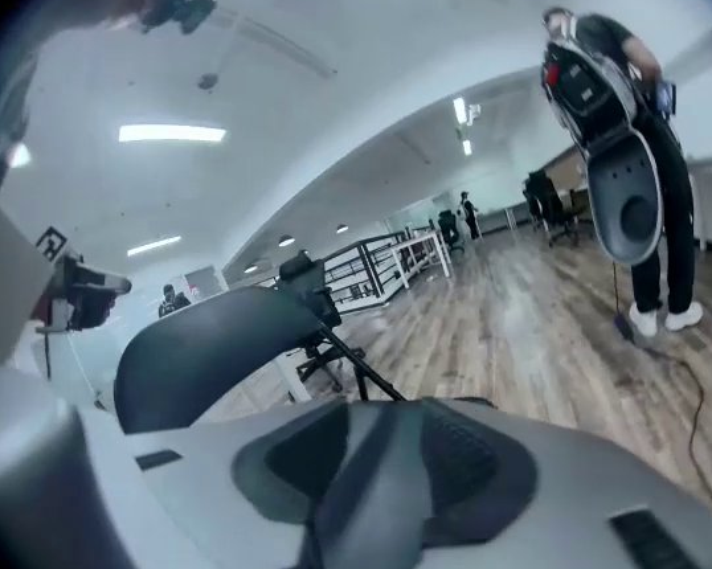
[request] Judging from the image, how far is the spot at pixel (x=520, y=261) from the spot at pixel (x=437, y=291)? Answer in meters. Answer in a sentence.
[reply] The estimated distance from the spot at pixel (x=437, y=291) to the spot at pixel (x=520, y=261) is 1.23 m.
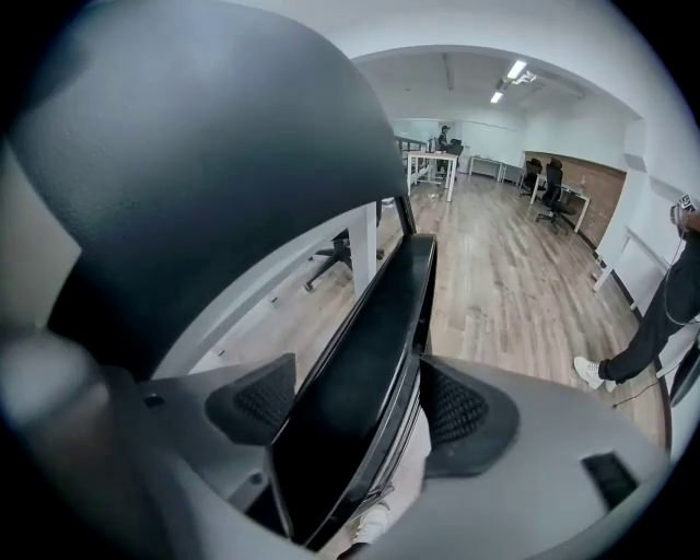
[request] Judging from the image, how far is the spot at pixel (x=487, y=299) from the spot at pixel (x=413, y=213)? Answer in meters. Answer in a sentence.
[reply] The estimated distance from the spot at pixel (x=413, y=213) to the spot at pixel (x=487, y=299) is 1.53 m.
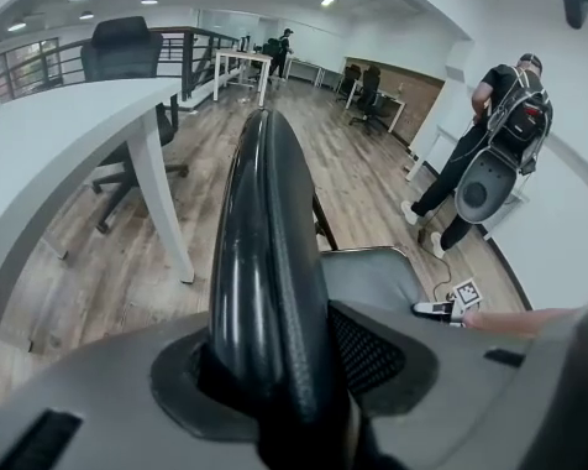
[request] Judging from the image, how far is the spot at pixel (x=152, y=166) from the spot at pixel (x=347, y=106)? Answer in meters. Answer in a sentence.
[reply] The estimated distance from the spot at pixel (x=347, y=106) to the spot at pixel (x=152, y=166) is 5.12 m.
